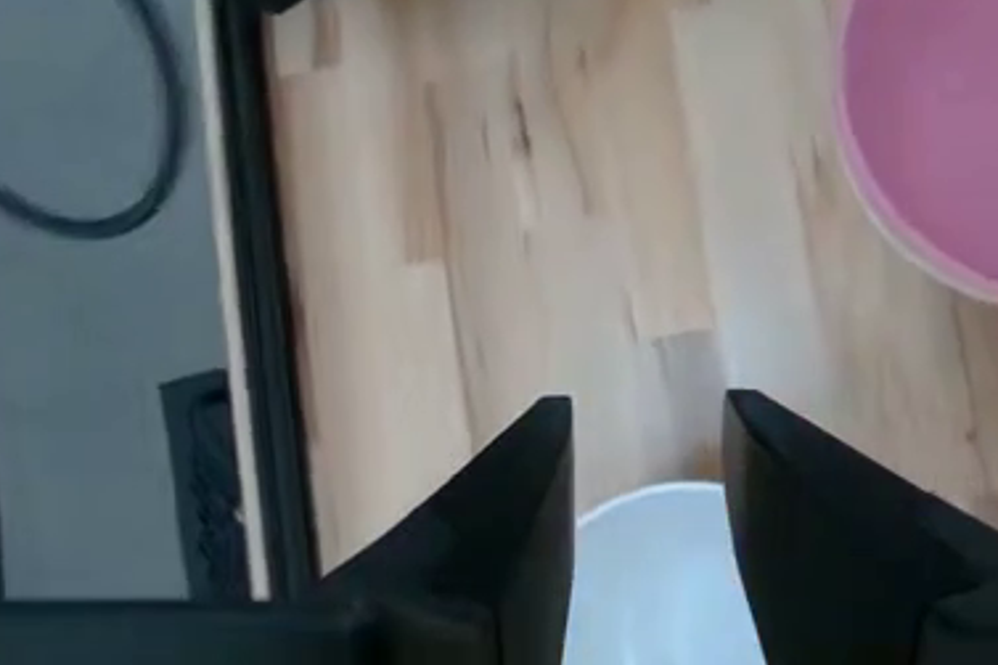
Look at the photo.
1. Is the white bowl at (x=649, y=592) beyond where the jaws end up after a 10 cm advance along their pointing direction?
yes
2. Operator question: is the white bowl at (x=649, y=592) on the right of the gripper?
yes
